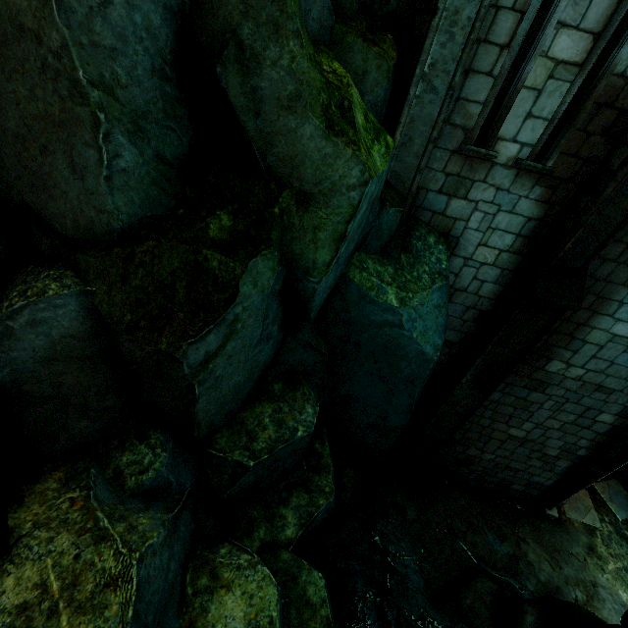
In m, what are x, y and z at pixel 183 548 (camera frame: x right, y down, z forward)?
(-1.17, 2.10, 2.82)

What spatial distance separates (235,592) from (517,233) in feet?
21.3

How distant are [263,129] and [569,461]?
10981 millimetres

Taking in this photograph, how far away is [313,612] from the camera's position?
3.58m

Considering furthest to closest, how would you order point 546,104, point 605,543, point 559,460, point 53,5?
point 605,543, point 559,460, point 546,104, point 53,5

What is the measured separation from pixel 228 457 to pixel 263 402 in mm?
763

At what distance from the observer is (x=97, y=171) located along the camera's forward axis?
2270 millimetres

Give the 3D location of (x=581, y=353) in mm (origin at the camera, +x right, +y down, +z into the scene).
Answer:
(5708, 848, 6703)

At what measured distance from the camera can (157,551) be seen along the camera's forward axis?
7.83 ft

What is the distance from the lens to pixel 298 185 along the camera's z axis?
10.3ft

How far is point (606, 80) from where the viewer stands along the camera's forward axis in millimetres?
4152

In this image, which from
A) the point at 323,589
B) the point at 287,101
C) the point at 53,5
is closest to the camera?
the point at 53,5

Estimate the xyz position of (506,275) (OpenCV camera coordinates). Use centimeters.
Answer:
(374, -75, 609)

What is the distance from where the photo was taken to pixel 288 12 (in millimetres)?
2594

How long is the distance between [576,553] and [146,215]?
13.4 metres

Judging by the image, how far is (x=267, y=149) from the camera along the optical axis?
304cm

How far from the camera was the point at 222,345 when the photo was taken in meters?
2.87

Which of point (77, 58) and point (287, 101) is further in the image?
point (287, 101)

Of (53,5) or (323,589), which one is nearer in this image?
(53,5)

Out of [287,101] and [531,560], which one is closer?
[287,101]

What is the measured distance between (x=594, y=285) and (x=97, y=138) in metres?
7.72

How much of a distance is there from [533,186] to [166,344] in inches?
233

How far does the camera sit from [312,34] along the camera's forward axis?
340 cm
